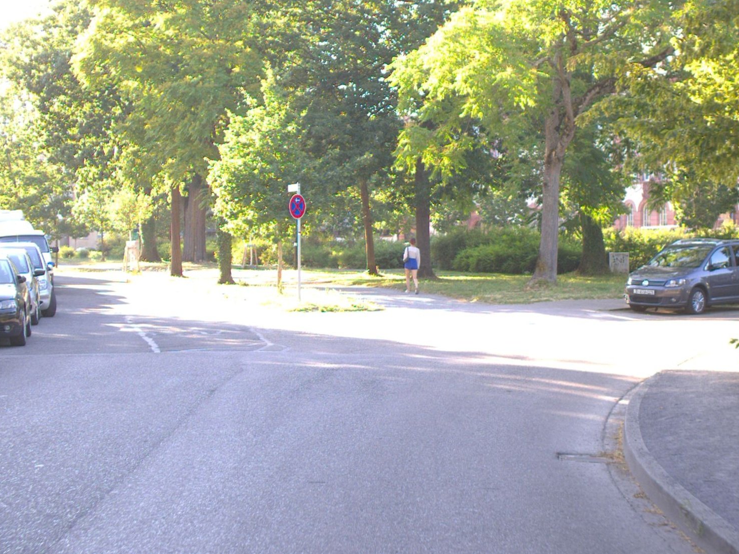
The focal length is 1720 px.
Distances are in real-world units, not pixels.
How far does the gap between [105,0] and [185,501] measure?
51.9m

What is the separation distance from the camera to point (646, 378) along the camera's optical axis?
20755 millimetres

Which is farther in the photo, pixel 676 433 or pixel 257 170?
pixel 257 170

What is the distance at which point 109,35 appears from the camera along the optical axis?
61146 mm

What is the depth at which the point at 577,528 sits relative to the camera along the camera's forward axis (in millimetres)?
9798

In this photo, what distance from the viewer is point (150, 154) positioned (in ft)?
216

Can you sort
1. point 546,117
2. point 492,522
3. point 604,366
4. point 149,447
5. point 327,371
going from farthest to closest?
point 546,117 → point 604,366 → point 327,371 → point 149,447 → point 492,522

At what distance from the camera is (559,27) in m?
41.0

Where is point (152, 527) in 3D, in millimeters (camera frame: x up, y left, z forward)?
(-1328, 1157, 9171)

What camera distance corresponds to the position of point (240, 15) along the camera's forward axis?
194 feet

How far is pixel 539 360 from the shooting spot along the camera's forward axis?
75.6 feet

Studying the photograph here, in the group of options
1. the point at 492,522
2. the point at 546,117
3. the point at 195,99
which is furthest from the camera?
the point at 195,99

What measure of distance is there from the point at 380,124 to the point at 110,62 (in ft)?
36.1

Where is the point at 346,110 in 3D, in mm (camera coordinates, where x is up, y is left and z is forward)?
(5724, 786, 59325)

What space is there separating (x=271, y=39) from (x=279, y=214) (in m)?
14.1

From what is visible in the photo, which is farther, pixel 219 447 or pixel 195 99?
pixel 195 99

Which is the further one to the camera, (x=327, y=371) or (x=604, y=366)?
(x=604, y=366)

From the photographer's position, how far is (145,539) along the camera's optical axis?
8.91m

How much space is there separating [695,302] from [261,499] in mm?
29184

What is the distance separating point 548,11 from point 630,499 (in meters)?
31.1

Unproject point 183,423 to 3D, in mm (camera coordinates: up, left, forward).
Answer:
(-1227, 1567, 14461)

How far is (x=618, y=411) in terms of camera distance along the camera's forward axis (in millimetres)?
16986

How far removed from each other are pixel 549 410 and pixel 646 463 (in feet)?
13.9
